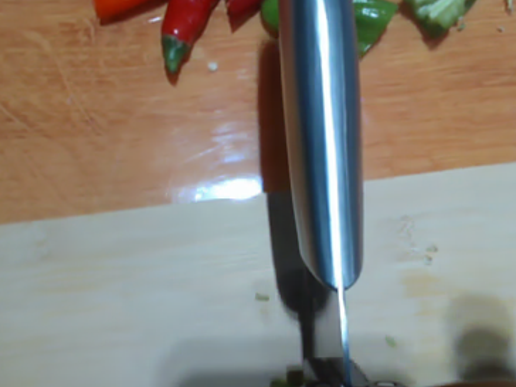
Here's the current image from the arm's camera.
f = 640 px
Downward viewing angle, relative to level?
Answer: 81 degrees
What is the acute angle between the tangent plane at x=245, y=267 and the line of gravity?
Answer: 89 degrees
